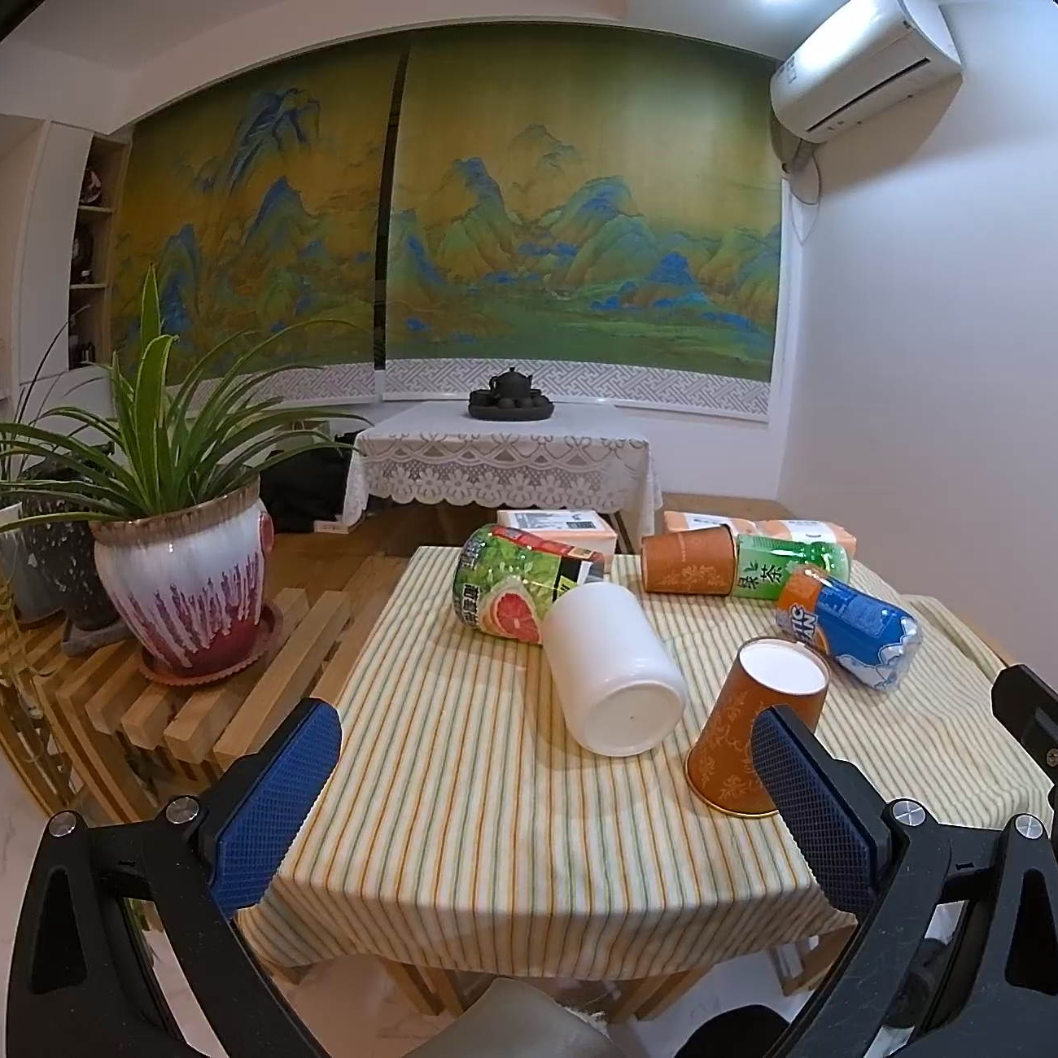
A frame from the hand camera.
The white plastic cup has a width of 2.7 in.
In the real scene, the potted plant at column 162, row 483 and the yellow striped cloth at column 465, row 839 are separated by 12.8 in, point to point.
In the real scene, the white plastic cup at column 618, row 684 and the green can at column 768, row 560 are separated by 10.9 in, point to point.
